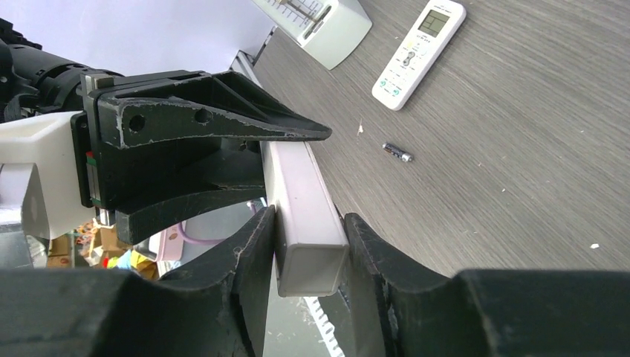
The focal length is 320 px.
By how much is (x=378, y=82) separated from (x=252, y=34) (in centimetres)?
41.1

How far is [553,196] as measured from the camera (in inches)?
11.06

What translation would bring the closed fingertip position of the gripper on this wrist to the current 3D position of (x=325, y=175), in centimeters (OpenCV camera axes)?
(1.6, -2.4, 33.1)

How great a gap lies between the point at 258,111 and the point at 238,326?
14.4cm

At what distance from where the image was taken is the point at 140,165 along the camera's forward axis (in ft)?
0.55

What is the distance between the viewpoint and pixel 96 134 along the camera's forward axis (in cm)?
13.9

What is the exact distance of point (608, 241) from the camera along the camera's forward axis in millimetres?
253

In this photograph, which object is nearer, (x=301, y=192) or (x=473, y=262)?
(x=301, y=192)

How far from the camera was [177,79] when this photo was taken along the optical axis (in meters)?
0.18

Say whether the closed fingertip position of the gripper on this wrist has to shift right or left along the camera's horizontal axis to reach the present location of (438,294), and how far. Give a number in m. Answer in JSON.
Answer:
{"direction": "right", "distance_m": 0.020}

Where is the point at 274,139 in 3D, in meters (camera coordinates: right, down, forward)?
(-0.025, -0.023, 0.187)

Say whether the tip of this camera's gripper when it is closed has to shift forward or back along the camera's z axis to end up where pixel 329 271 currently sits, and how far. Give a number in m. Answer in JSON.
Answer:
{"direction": "back", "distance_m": 0.026}

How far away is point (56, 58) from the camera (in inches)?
7.82

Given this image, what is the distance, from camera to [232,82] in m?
0.21

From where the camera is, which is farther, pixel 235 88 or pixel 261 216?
pixel 235 88

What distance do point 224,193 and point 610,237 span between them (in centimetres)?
29.7

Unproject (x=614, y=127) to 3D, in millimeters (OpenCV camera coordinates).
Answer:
(242, -42, 259)

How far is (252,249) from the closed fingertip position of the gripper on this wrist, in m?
0.06

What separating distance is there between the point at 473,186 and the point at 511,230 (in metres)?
0.06

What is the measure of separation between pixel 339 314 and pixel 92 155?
14.28 inches

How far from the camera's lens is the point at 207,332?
0.06 metres

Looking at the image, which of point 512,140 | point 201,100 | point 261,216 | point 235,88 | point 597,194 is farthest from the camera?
point 512,140

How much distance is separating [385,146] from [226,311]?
0.36 meters

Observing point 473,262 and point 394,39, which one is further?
point 394,39

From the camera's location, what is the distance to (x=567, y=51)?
287 millimetres

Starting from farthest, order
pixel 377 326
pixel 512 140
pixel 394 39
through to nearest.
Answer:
pixel 394 39, pixel 512 140, pixel 377 326

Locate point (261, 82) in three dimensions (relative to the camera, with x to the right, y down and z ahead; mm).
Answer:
(-111, -194, 639)
